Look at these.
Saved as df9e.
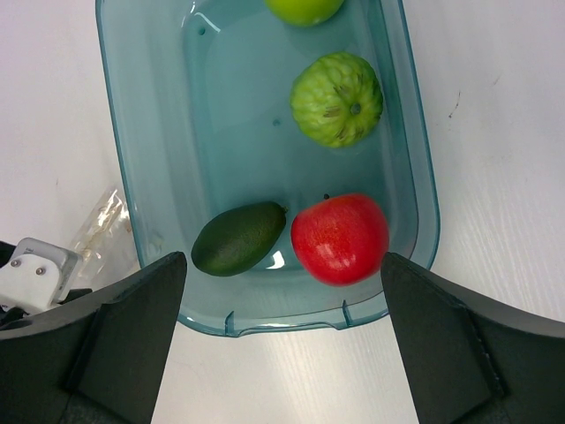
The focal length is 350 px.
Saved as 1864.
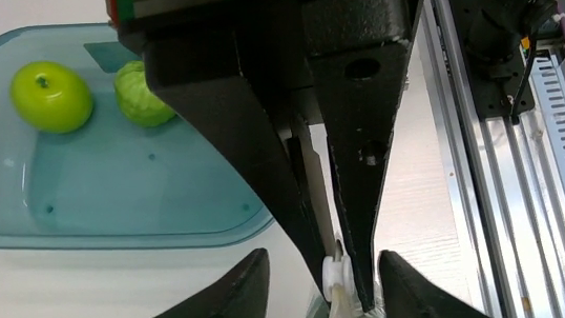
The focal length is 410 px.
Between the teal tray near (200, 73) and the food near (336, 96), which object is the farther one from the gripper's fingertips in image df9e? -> teal tray
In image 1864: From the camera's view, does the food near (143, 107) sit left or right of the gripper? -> left
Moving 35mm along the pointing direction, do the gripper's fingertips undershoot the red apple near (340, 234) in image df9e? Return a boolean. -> True
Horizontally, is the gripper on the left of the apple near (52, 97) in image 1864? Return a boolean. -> False
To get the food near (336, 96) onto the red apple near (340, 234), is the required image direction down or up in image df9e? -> down
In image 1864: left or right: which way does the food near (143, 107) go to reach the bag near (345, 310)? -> right
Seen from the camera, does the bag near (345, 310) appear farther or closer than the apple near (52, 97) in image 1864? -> closer
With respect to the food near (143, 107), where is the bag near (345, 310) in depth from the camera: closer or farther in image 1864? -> closer
